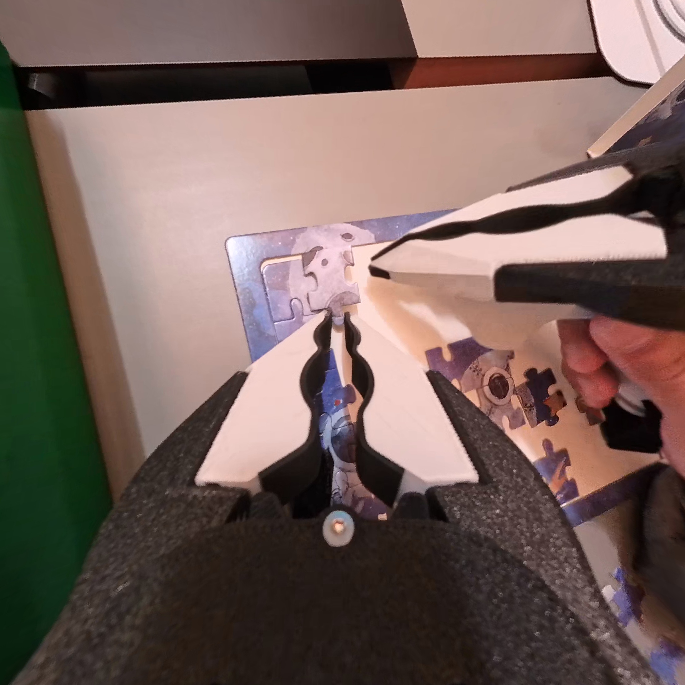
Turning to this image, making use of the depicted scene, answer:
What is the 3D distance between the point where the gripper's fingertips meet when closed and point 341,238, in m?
0.047

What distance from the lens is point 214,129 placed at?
15.3 cm

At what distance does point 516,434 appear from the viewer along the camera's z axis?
0.180m

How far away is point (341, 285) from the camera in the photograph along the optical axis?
16.2cm

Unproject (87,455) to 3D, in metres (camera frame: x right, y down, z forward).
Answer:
(-0.102, 0.045, 0.115)

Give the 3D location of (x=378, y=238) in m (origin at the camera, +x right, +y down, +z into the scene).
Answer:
(0.021, -0.061, 0.170)

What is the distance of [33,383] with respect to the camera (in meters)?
0.094

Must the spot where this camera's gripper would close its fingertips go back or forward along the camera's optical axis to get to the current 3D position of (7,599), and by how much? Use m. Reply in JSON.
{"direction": "back", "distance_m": 0.085}

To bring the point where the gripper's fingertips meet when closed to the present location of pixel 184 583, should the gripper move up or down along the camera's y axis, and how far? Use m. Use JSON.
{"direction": "down", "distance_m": 0.052}

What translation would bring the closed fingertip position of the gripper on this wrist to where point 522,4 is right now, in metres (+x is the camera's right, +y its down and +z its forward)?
(0.134, -0.238, 0.062)

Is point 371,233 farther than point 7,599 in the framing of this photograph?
Yes

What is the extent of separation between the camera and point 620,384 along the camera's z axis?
13.4 centimetres

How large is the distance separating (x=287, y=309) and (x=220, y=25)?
0.161 meters

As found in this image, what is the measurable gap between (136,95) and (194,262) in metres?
0.094

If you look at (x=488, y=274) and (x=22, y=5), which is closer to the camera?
(x=488, y=274)

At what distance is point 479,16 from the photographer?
20.4cm

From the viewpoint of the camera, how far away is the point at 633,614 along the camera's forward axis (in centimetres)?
18.8

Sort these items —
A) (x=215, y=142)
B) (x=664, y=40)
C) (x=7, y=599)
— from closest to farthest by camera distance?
(x=7, y=599), (x=215, y=142), (x=664, y=40)

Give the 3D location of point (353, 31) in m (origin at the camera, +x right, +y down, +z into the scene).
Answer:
(0.007, -0.192, 0.178)

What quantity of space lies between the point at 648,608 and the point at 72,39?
46.9 cm

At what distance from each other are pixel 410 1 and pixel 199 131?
0.171m

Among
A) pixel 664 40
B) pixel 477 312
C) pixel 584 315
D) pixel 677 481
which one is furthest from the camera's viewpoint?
pixel 664 40

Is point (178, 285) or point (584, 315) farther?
point (178, 285)

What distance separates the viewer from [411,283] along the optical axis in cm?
13.0

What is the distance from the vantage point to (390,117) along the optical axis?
18.0 cm

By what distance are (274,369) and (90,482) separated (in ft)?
0.295

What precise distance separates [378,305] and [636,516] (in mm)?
230
